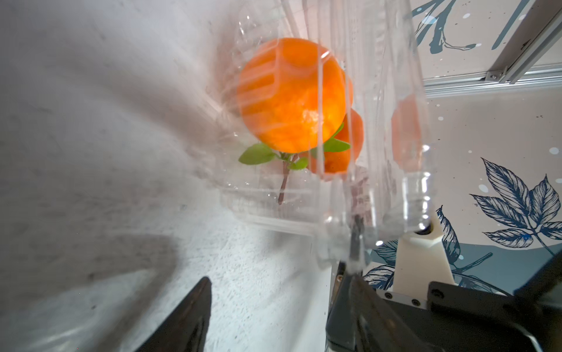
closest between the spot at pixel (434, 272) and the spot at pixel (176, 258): The spot at pixel (176, 258)
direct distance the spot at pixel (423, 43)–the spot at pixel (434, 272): 561 mm
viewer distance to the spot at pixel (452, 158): 541 mm
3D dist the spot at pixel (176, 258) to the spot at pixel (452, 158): 691 mm
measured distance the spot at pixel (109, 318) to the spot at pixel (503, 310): 229 mm
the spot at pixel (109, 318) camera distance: 75 mm
